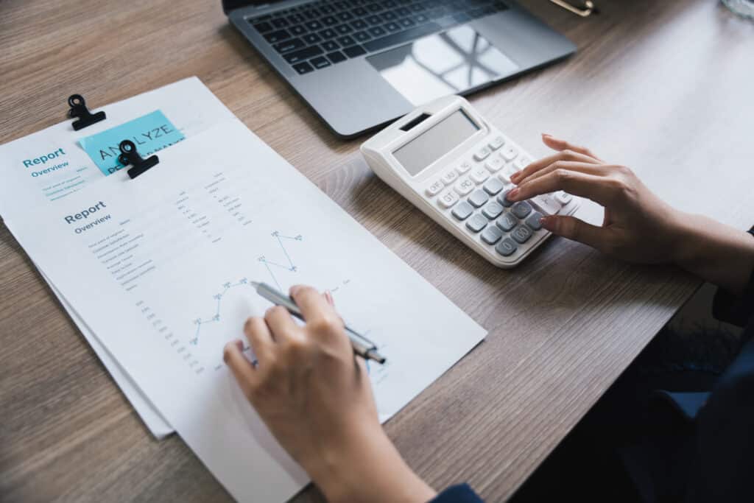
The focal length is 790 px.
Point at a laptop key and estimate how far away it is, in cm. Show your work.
Location: (401, 37)
Opposite edges: (364, 48), (439, 26)
Apparent span = sqrt((439 - 364)**2 + (48 - 26)**2) = 78 px
Real span ~ 8.4 cm
Distance = focal length * real span / apparent span = 790 * 8.4 / 78 = 85.1 cm
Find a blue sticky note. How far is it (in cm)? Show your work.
Location: (133, 131)
Opposite edges: (87, 153), (174, 126)
Apparent span = sqrt((174 - 87)**2 + (153 - 126)**2) = 91 px
Real span ~ 8.6 cm
Distance = focal length * real span / apparent span = 790 * 8.6 / 91 = 74.7 cm
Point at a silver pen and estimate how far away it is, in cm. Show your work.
Location: (294, 310)
Opposite edges: (252, 283), (384, 358)
Apparent span = sqrt((384 - 252)**2 + (358 - 283)**2) = 152 px
Real span ~ 11.8 cm
Distance = focal length * real span / apparent span = 790 * 11.8 / 152 = 61.3 cm
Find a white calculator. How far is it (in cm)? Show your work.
Location: (464, 179)
Opposite edges: (393, 123), (543, 241)
Apparent span = sqrt((543 - 393)**2 + (241 - 123)**2) = 191 px
Real span ~ 17.2 cm
Distance = focal length * real span / apparent span = 790 * 17.2 / 191 = 71.1 cm
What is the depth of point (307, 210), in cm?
70.3
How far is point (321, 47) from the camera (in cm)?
82.7
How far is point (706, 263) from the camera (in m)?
0.696
